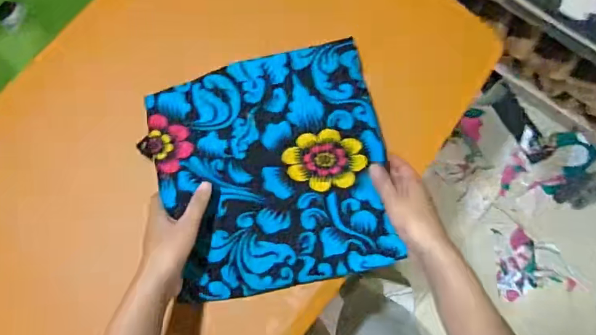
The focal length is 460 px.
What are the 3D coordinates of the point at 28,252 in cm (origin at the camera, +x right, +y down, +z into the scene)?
(-38.7, 12.1, 66.7)

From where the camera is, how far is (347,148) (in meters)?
0.534

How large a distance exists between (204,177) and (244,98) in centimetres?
10.3

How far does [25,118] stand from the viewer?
66.1 centimetres

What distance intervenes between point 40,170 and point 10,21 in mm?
409

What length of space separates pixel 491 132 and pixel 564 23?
1.856ft

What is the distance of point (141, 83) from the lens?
794 millimetres

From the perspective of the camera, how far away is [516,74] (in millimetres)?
1119

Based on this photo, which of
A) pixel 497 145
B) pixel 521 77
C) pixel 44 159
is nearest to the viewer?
pixel 44 159

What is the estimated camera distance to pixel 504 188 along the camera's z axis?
4.126 ft

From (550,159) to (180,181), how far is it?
42.63 inches

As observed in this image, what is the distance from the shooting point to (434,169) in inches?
50.97

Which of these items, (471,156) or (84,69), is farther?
(471,156)

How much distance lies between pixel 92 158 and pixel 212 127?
0.322 meters

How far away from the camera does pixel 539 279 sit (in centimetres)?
120.3

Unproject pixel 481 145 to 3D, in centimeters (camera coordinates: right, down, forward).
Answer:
(50.1, -6.0, 126.8)

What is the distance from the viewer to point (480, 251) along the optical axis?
1195 millimetres

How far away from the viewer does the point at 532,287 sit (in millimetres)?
1193

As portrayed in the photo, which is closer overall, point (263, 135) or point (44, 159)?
point (263, 135)

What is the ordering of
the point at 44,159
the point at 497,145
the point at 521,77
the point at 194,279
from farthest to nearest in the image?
1. the point at 497,145
2. the point at 521,77
3. the point at 44,159
4. the point at 194,279

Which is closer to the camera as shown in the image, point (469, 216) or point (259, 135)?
point (259, 135)

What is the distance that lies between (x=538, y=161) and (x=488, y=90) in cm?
23.0

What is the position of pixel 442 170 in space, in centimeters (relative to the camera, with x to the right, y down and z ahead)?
(40.1, 0.9, 128.4)
